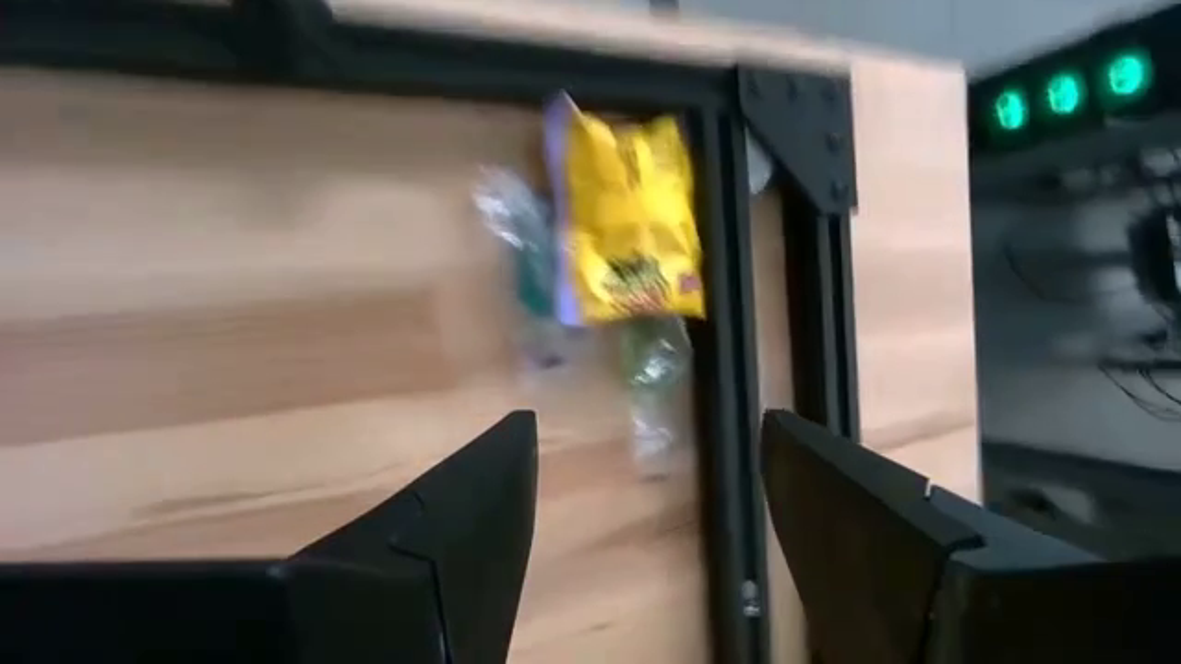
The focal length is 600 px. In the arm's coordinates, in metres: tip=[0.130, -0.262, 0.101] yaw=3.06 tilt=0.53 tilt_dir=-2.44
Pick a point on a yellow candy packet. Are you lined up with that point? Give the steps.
Yellow candy packet: at (630, 211)
Going straight down, the gripper lands at: (507, 385)
Offset right in the picture ~ 0.034 m
Offset up in the picture ~ 0.061 m
Picture right, in the arm's axes = (cos(yaw), sin(yaw)) = (cos(3.06), sin(3.06)) = (-0.997, 0.082)
Picture up, in the arm's axes = (-sin(yaw), cos(yaw)) = (-0.082, -0.997)
Move = offset right * picture right + offset up * picture up = 0.034 * (-0.997, 0.082) + 0.061 * (-0.082, -0.997) = (-0.039, -0.058) m
Target = tip + move = (0.130, -0.262) + (-0.039, -0.058) = (0.091, -0.320) m
Distance to move = sqrt((-0.039)**2 + (-0.058)**2) = 0.070 m
Lined up (within 0.02 m)? 0.070 >= 0.02, so no
